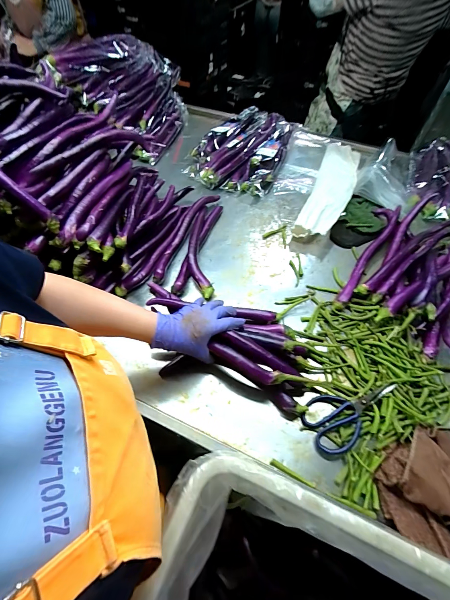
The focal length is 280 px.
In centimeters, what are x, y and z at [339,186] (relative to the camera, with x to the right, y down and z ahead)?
(34.1, -33.6, 83.2)

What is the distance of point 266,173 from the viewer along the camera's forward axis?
87.7cm

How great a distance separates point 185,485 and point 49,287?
1.126ft

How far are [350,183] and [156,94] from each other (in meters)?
0.88

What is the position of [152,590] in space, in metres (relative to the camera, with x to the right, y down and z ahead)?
(-0.074, 0.296, 0.285)

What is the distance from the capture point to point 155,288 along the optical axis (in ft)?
2.20

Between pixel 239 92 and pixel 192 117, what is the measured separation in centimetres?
105.0

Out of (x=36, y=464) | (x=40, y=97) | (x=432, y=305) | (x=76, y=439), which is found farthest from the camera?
(x=40, y=97)

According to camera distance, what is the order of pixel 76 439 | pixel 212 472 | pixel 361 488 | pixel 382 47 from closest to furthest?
pixel 76 439
pixel 212 472
pixel 361 488
pixel 382 47

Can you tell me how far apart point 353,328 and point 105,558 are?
0.57 metres

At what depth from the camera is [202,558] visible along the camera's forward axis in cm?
33.0

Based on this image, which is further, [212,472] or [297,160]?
[297,160]

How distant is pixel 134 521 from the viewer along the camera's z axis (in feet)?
0.75

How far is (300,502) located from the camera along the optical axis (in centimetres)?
32.7

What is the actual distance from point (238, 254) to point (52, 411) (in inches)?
24.34

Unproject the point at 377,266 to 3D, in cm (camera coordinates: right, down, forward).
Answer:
(38.9, -8.6, 71.5)

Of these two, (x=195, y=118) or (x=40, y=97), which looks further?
(x=195, y=118)

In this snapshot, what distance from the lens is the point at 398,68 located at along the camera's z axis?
1.07 meters

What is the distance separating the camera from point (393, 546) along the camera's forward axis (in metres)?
0.30

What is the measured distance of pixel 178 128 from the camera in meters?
1.16

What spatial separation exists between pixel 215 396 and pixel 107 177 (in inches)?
22.48

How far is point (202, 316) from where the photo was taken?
0.53 meters

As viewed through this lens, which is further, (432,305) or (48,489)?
(432,305)
